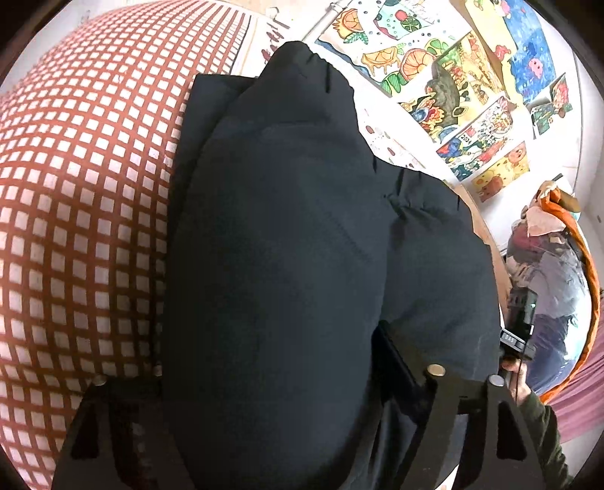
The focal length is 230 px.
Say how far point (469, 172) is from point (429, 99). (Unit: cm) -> 42.1 cm.
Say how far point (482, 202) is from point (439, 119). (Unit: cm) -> 63.5 cm.
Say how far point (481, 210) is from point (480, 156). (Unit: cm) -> 42.5 cm.
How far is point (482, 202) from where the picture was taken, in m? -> 0.874 m.
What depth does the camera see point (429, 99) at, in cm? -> 44.9 cm.
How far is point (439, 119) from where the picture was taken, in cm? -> 50.5 cm.
